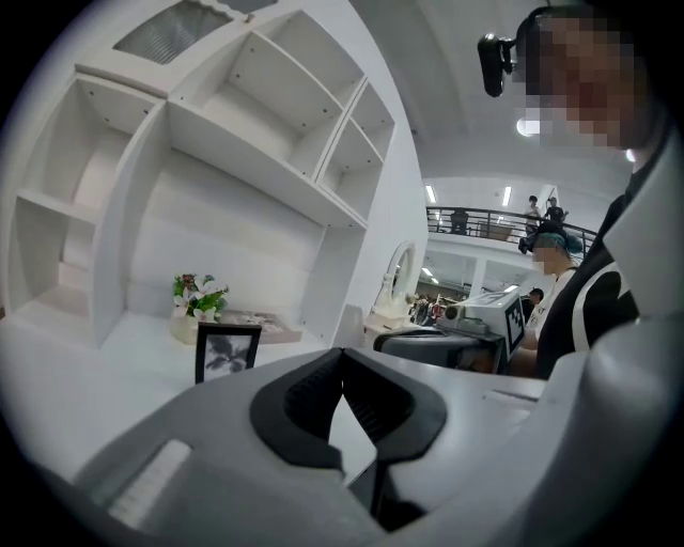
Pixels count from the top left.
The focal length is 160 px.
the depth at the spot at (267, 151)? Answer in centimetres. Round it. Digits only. 30
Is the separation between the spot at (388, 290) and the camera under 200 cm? yes
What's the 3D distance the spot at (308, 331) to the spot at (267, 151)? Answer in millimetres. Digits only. 678
